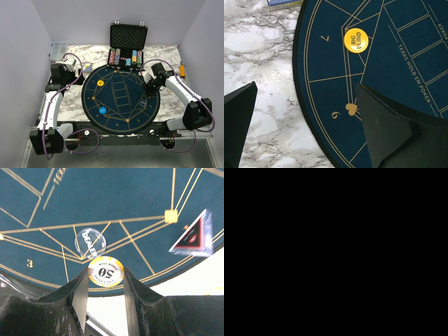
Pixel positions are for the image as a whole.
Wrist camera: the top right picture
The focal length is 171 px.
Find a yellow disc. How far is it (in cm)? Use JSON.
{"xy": [355, 40], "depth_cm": 33.7}
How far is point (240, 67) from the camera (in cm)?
31.5
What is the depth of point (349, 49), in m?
0.34
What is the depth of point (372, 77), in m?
0.34
